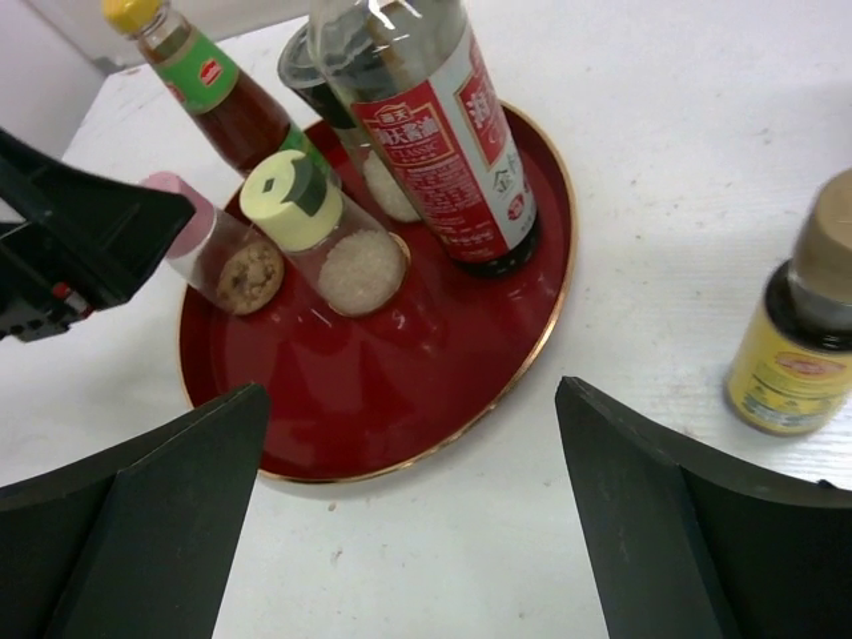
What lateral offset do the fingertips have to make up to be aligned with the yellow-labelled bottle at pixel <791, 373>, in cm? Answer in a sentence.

Lining my fingers up with the yellow-labelled bottle at pixel <791, 373> takes a sideways move of 13.1 cm right.

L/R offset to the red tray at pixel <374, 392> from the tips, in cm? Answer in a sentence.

Relative to the jaws, the side-to-side position of the red tray at pixel <374, 392> is 2.8 cm left.

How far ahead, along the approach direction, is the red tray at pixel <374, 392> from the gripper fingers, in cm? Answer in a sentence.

Moving straight along its axis, the tool tip reaches the level of the red tray at pixel <374, 392> after 10.0 cm.

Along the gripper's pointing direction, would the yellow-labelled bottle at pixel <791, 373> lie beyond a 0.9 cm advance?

yes

